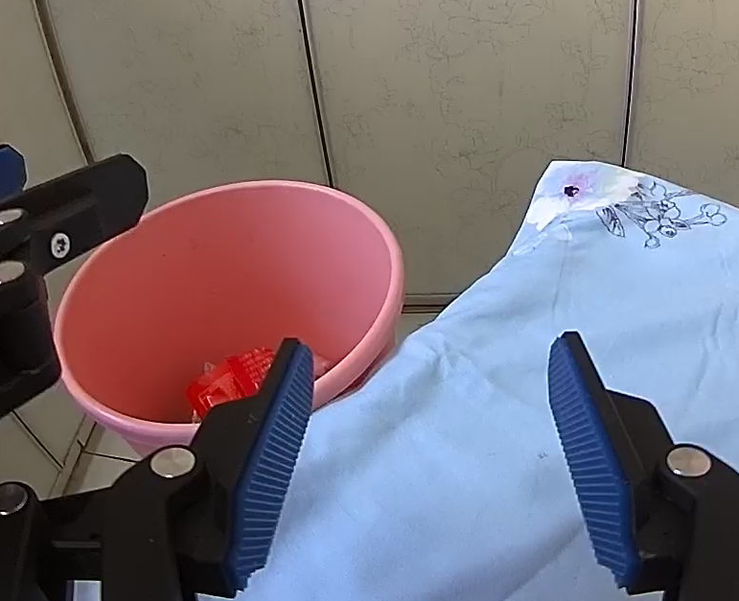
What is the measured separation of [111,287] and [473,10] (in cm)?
48.4

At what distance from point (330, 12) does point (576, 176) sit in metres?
0.392

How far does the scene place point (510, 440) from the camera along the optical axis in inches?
10.18

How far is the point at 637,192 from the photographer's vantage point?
0.351 meters

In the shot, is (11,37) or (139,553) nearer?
(139,553)

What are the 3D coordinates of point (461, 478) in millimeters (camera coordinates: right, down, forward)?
(38, 79, 248)

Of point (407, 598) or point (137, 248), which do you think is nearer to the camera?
point (407, 598)

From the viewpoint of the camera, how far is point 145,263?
41.5 cm

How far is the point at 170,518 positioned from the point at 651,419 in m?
0.076

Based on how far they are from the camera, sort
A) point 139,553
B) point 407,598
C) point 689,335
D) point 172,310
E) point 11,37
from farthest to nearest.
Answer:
point 11,37 → point 172,310 → point 689,335 → point 407,598 → point 139,553

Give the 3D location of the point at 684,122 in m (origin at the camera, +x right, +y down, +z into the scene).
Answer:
(0.404, -0.218, 0.654)

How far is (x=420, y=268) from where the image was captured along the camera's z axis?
0.880 meters

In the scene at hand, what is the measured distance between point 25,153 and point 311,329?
49.0 cm

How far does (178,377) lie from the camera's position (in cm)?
45.1

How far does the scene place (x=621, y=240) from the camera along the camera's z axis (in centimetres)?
33.7

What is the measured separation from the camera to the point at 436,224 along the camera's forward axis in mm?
818

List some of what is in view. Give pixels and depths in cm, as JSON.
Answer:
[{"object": "cloth", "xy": [716, 381], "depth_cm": 25.7}]

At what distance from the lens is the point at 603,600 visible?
198 millimetres
